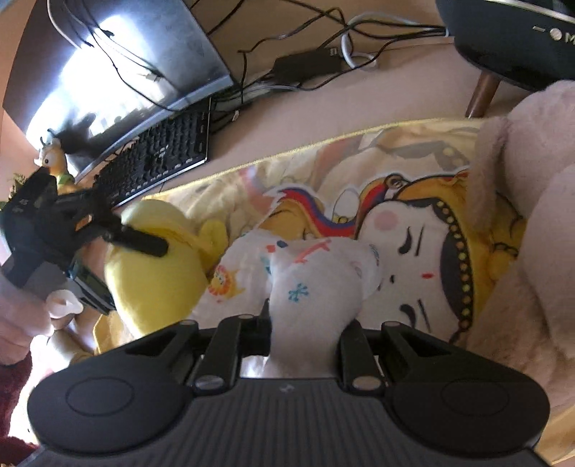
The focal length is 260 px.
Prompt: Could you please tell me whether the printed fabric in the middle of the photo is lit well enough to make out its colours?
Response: Yes, it's lit well enough.

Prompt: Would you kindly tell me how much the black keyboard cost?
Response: The photo can't tell me that.

Prompt: Give an estimate of the distance between the keyboard at <161, 157> and the cartoon-printed yellow cushion at <413, 222>. (in metres) Leave out the unit.
Response: 0.413

Prompt: Tell me how far into the scene the cartoon-printed yellow cushion at <413, 222> sits, measured from the camera. (in metres) Leave out the unit.
Response: 0.202

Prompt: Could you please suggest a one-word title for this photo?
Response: Playtime

Prompt: What's the depth of the keyboard at <161, 157> in this frame? (in metres) Leave out the unit.
Response: 0.419

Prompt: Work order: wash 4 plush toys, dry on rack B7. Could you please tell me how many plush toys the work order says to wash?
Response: The work order says to wash 4 plush toys.

